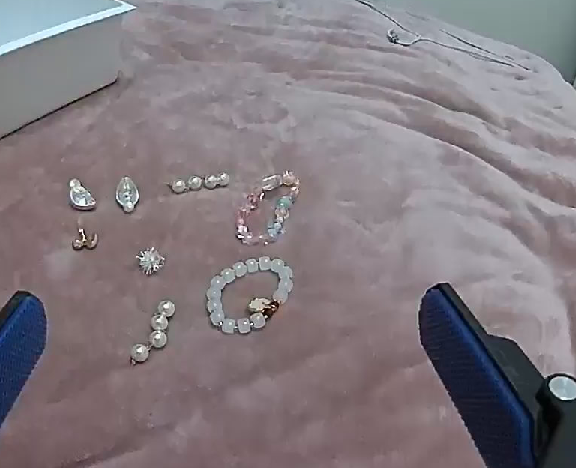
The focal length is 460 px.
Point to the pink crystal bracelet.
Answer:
(267, 217)

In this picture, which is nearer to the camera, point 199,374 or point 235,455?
point 235,455

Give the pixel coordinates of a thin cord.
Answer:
(430, 41)

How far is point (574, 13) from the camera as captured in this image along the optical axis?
1.279m

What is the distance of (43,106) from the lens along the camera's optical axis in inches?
16.20

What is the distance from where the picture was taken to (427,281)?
1.153 feet

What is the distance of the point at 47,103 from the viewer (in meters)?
0.413

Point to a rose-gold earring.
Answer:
(83,240)

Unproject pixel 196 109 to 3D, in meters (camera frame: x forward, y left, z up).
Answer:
(0.484, 0.099, 0.136)

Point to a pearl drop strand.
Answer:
(159, 338)

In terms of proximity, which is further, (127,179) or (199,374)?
(127,179)

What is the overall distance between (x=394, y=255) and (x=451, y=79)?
0.390 m

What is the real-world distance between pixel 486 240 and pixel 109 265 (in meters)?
0.317

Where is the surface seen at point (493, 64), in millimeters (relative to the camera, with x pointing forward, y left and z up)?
(718, -372, 281)

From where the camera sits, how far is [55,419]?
0.781 feet

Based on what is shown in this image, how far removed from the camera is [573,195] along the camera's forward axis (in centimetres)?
44.5

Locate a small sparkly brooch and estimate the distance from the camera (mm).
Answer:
(151, 260), 333 mm

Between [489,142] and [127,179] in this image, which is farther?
[489,142]

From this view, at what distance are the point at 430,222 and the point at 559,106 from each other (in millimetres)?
413

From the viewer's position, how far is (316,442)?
0.259 meters

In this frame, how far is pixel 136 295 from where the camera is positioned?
31.3 cm

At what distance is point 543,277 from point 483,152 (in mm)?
189

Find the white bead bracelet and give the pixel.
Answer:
(252,296)
